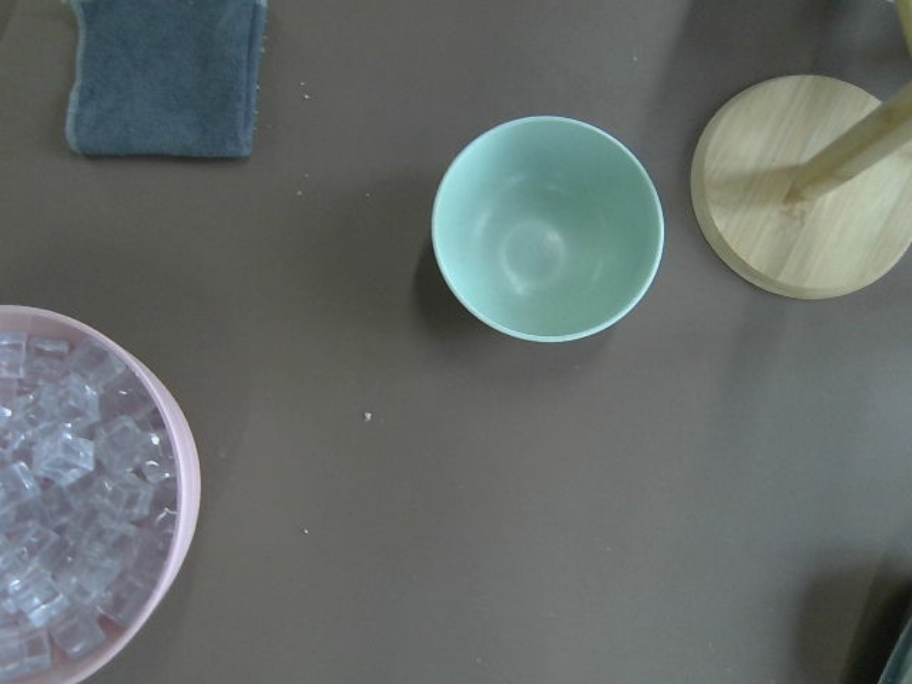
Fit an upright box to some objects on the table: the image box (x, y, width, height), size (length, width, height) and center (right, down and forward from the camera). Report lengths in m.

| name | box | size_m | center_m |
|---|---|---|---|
| mint green cup | [432, 117, 232, 225] | [0.130, 0.130, 0.055] | [0.054, -0.064, 0.410] |

